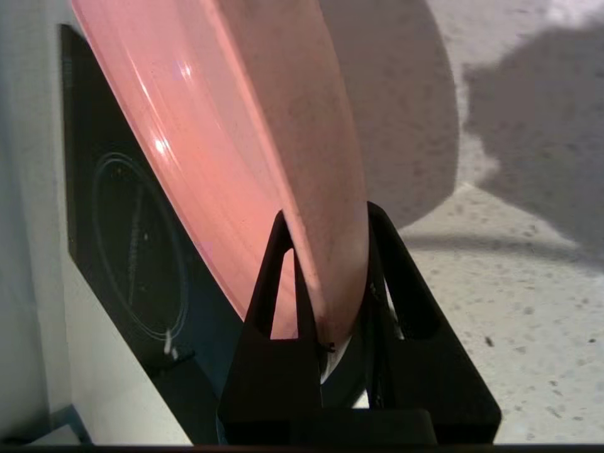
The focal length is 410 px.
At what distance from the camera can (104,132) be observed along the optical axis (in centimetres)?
40.2

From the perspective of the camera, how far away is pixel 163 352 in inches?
16.72

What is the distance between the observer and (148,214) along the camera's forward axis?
371 millimetres

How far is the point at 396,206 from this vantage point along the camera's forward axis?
0.620 ft

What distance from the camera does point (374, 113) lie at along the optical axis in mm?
184

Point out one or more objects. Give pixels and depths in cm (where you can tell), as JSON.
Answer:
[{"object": "black cooktop", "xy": [136, 251], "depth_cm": 41.5}, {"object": "speckled counter", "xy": [520, 315]}]

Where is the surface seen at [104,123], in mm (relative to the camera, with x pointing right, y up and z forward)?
(-193, 101, 395)

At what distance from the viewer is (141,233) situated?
15.51 inches

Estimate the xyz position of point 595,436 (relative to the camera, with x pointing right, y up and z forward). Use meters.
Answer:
(0.110, -0.079, 0.153)

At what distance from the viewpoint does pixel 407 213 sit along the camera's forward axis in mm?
185

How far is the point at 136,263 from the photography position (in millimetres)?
422
